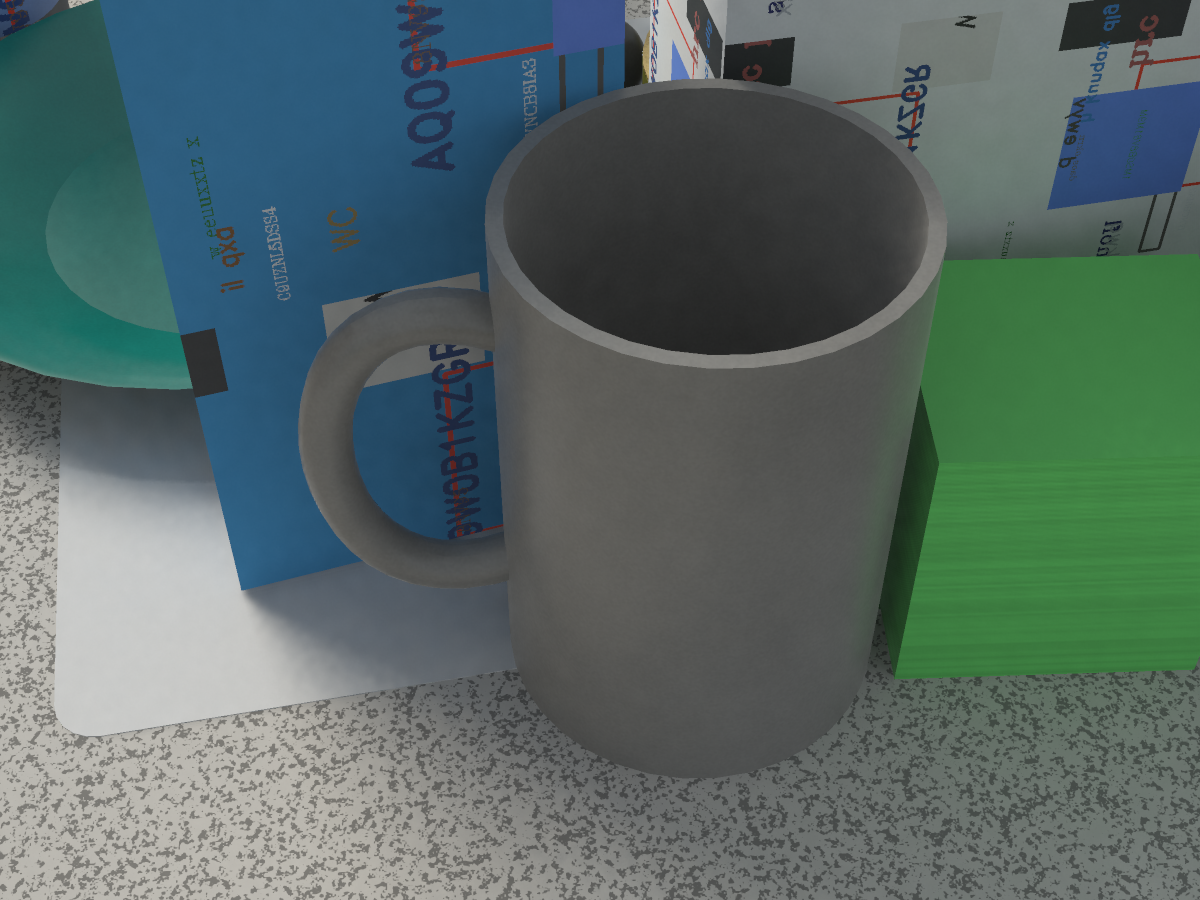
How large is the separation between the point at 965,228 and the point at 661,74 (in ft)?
0.237

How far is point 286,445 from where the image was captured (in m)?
0.345

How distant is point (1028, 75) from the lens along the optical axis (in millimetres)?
328

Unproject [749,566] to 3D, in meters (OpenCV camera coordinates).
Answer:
(0.026, 0.020, 0.293)

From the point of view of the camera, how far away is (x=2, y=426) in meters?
0.407

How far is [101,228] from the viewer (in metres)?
0.452

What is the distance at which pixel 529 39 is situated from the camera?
0.972 ft

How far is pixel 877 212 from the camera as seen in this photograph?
307 mm

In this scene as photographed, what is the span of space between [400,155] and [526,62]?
0.092ft

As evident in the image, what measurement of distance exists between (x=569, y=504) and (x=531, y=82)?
0.075 metres

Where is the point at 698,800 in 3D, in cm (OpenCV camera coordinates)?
(1.9, 6.9, 33.6)

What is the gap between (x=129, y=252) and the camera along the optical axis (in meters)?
0.445

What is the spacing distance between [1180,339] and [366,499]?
0.525 feet

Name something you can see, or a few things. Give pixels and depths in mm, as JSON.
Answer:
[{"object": "block", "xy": [1052, 473], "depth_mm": 312}]

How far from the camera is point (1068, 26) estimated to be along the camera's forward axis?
322 millimetres

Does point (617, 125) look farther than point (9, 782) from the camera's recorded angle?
No
